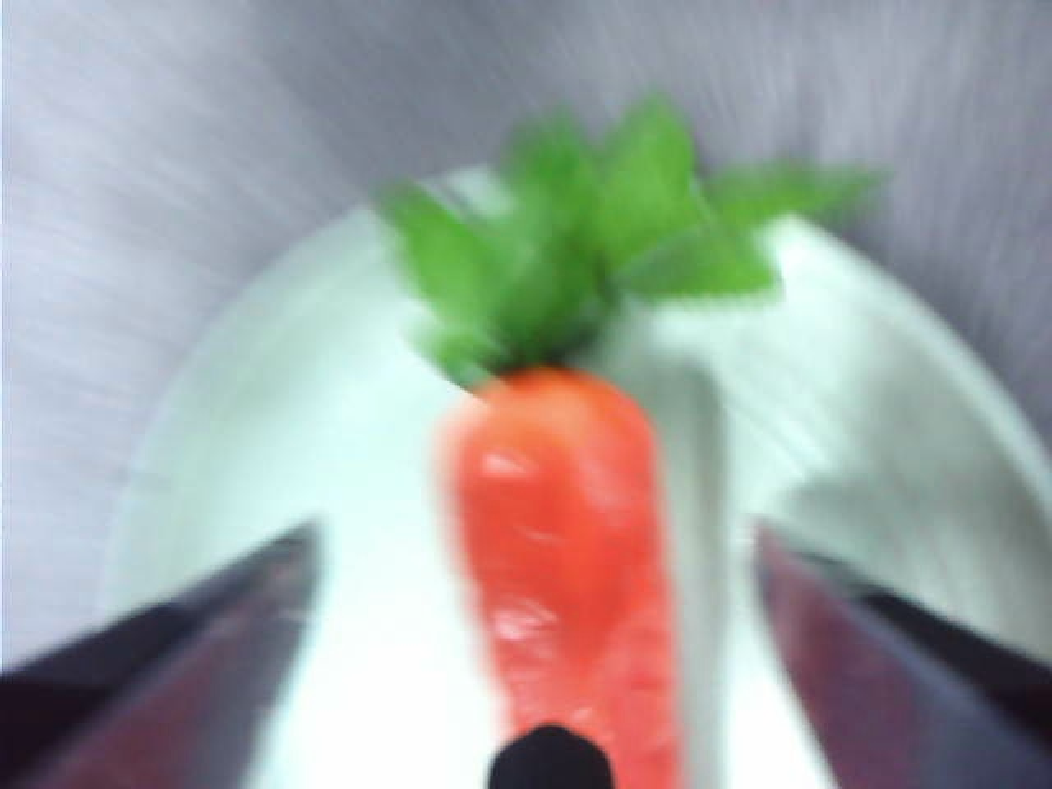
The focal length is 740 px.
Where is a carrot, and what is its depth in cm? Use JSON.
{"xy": [612, 222], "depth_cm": 13.2}
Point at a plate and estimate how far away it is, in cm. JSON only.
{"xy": [824, 411], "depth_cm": 15.1}
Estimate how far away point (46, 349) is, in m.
0.238
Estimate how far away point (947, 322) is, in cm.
14.6
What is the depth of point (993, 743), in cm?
7.6
